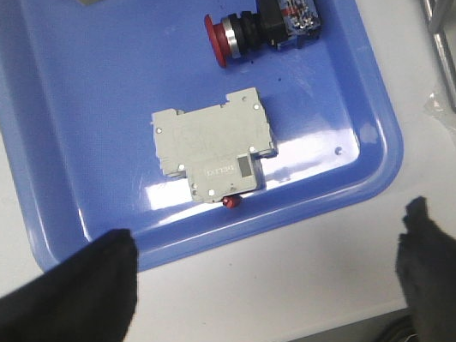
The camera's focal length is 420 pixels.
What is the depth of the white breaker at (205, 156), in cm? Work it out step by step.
Actual size ~ 7.8 cm
Endpoints: (161, 168), (274, 138)
Apparent size = sqrt((274 - 161)**2 + (168 - 138)**2) = 117 px
Depth = focal length * actual size / apparent size = 420 * 7.8 / 117 = 28.0 cm
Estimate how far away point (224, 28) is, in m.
0.286
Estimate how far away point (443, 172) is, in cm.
30.5
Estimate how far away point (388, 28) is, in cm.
32.0
